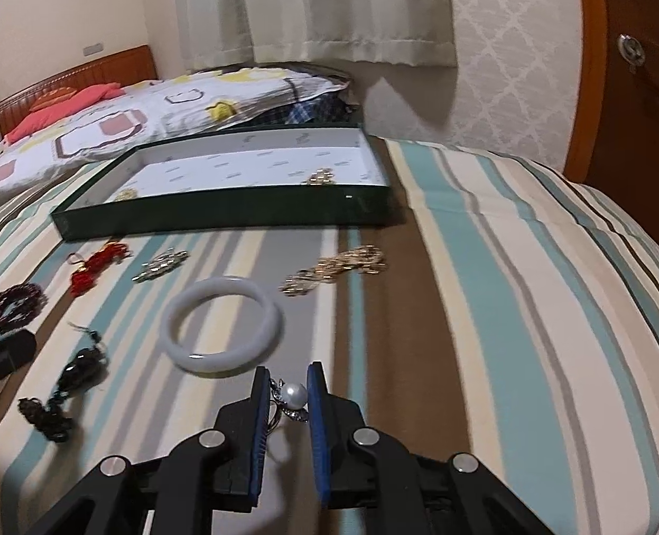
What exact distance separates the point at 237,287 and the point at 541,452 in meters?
0.20

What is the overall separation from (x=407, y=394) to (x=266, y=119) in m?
0.89

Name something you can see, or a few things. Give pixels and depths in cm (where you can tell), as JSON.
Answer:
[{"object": "pearl ring", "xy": [295, 396]}, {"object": "green tray", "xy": [222, 215], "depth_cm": 25.1}, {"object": "white jade bangle", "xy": [223, 325]}]

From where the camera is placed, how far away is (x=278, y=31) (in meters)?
0.95

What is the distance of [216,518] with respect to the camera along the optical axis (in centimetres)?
9.2

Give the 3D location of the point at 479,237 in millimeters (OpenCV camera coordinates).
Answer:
(127, -27, 252)

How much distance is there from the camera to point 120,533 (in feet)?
0.12

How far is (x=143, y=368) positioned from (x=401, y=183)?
286mm

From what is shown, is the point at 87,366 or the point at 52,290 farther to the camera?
the point at 52,290

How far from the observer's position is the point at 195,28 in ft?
3.89

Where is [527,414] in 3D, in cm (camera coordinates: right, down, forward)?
(10.3, 7.0, 12.9)

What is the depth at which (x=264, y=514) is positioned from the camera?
0.10m

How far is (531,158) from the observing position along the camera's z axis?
689mm

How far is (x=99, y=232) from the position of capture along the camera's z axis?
0.25m

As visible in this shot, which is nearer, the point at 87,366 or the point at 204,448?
the point at 204,448

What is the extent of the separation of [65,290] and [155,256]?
0.278ft

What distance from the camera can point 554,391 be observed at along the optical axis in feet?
0.45

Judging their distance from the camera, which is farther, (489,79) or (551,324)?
(489,79)
